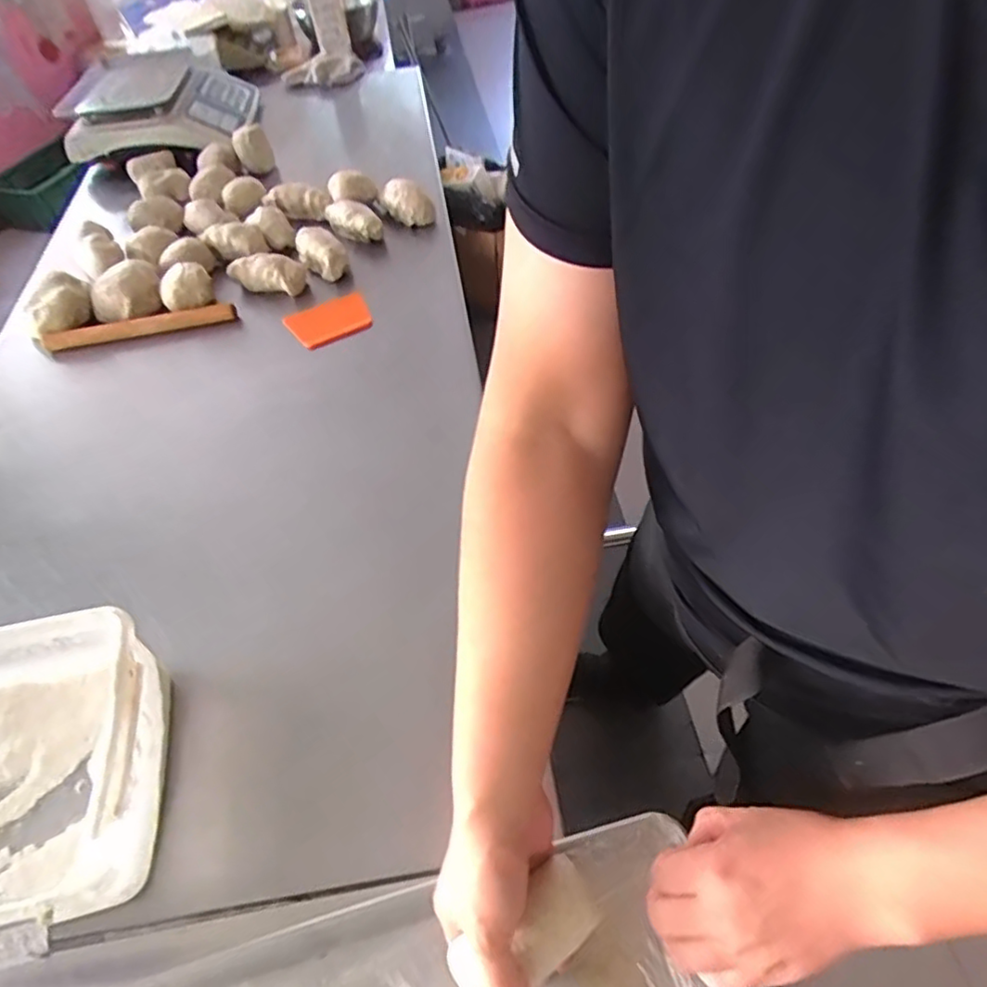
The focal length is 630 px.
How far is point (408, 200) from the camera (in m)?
1.130
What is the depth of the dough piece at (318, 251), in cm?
108.6
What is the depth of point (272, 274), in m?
1.031
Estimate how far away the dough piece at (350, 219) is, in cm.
114.5
